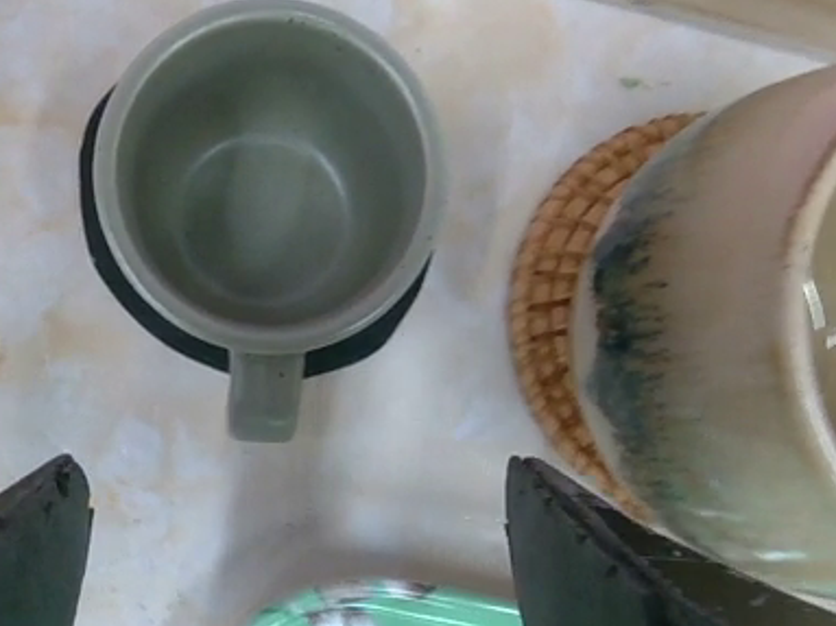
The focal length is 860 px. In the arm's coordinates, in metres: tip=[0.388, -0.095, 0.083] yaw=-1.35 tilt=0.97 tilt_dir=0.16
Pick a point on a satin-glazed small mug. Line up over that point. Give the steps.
Satin-glazed small mug: at (265, 175)
Spot straight below the gripper: (279, 472)
Error right in the picture ≈ -0.004 m
Error up in the picture ≈ 0.072 m
Picture right, in the arm's axes = (cos(yaw), sin(yaw)) = (cos(-1.35), sin(-1.35)) = (0.219, -0.976)
Picture up, in the arm's axes = (-sin(yaw), cos(yaw)) = (0.976, 0.219)
Move = error right × picture right + error up × picture up = -0.004 × (0.219, -0.976) + 0.072 × (0.976, 0.219) = (0.069, 0.020) m
Goal = tip + move = (0.388, -0.095) + (0.069, 0.020) = (0.457, -0.075) m
Distance to move = √(0.069² + 0.020²) = 0.072 m
Lined up before the move (within 0.02 m)? 0.072 ≥ 0.02, so no
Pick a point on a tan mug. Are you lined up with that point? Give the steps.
Tan mug: at (806, 328)
Spot straight below the gripper: (279, 472)
Error right in the picture ≈ 0.072 m
Error up in the picture ≈ 0.022 m
Picture right, in the arm's axes = (cos(yaw), sin(yaw)) = (cos(-1.35), sin(-1.35)) = (0.219, -0.976)
Picture up, in the arm's axes = (-sin(yaw), cos(yaw)) = (0.976, 0.219)
Move = error right × picture right + error up × picture up = 0.072 × (0.219, -0.976) + 0.022 × (0.976, 0.219) = (0.037, -0.065) m
Goal = tip + move = (0.388, -0.095) + (0.037, -0.065) = (0.425, -0.160) m
Distance to move = √(0.037² + (-0.065)²) = 0.075 m
Lined up (within 0.02 m)? 0.075 ≥ 0.02, so no
